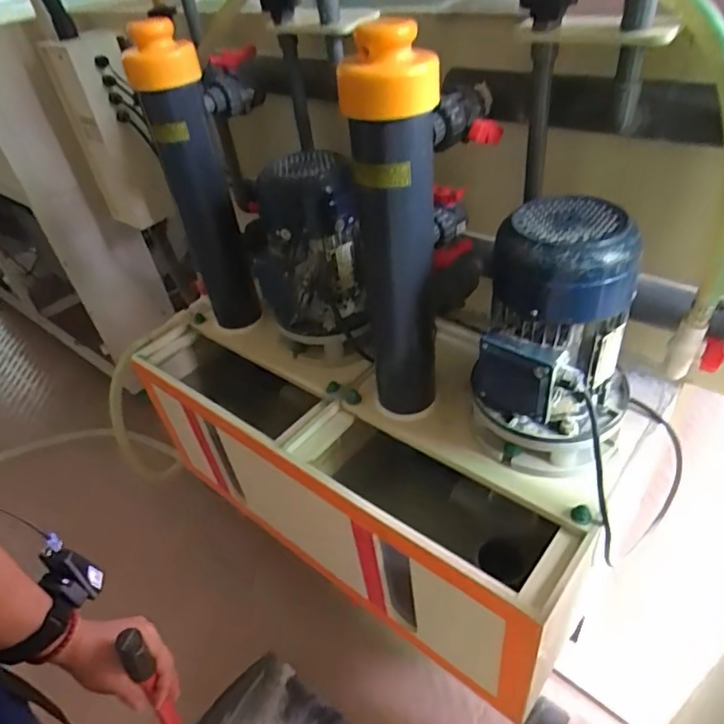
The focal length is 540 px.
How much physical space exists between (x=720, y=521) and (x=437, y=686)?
1.070 meters

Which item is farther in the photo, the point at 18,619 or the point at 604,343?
the point at 604,343

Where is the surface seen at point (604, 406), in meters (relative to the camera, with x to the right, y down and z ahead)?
(0.301, 0.055, 0.668)

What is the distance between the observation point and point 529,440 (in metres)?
0.658

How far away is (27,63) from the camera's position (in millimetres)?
1272

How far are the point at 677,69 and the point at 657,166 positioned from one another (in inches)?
4.13

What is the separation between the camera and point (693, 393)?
1.587 m

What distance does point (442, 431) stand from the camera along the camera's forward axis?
773mm

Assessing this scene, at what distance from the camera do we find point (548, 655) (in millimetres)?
736

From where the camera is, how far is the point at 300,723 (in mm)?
1056

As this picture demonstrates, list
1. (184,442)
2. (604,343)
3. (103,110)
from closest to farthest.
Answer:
(604,343), (184,442), (103,110)

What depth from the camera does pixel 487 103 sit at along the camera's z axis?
66.9cm

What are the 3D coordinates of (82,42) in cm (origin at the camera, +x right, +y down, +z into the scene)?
(-62.3, -71.1, 120.3)

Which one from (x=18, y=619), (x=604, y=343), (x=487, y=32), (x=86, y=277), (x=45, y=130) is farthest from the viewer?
(x=86, y=277)

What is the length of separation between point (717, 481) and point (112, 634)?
5.625ft

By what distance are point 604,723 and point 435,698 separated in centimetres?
33.0

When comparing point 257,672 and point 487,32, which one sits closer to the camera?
point 487,32

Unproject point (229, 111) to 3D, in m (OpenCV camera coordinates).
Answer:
(-0.221, -0.417, 0.898)

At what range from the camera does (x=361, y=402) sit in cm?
83.7

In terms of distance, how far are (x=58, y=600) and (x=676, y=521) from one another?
1.770m

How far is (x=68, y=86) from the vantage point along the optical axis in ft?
4.068

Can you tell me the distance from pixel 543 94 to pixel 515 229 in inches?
6.85

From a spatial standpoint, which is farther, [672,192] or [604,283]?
[672,192]
